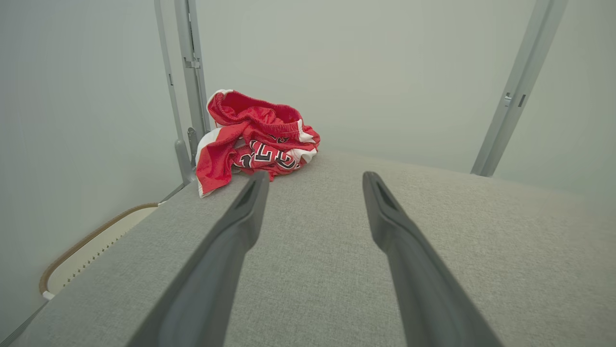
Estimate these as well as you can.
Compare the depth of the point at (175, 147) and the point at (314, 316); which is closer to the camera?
point at (314, 316)

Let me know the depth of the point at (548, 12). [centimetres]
54.9

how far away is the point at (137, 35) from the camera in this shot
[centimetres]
59.4

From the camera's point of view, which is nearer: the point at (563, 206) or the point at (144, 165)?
point at (563, 206)

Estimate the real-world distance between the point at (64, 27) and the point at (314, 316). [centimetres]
66.7

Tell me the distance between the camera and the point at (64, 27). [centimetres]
42.5

